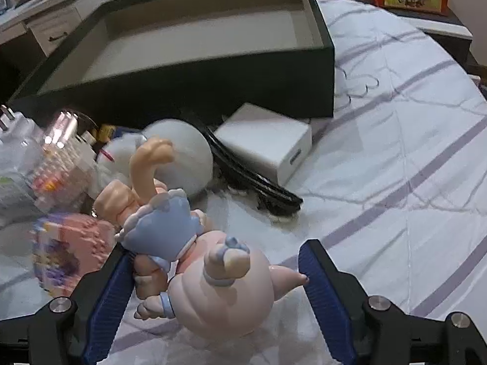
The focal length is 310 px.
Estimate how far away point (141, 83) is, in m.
0.202
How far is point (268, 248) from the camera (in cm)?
15.2
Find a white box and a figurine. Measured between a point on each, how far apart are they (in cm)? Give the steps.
White box: at (273, 143), depth ≈ 17.3 cm
Figurine: at (223, 290), depth ≈ 8.9 cm
Gap in the image plane ≈ 6.0 cm
Depth gap = 17.3 - 8.9 = 8.4 cm
Total distance = √(gap in the image plane² + depth gap²) = √(6.0² + 8.4²) = 10.3 cm
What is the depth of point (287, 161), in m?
0.170
